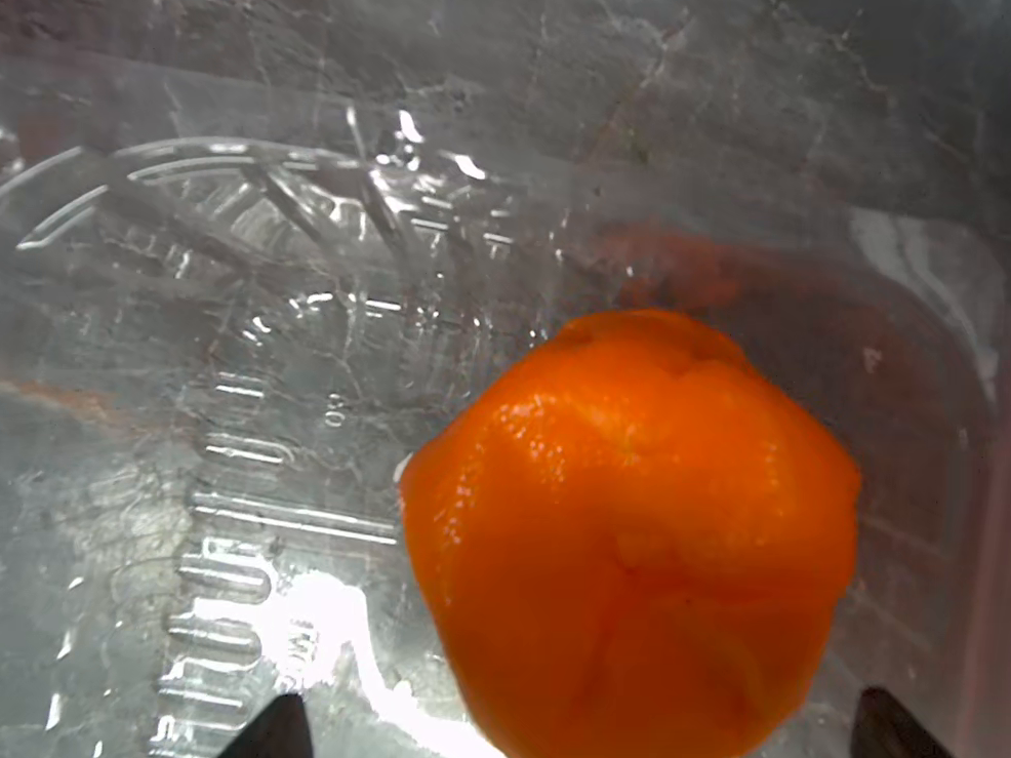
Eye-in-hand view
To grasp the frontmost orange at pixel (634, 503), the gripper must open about 0.07 metres.
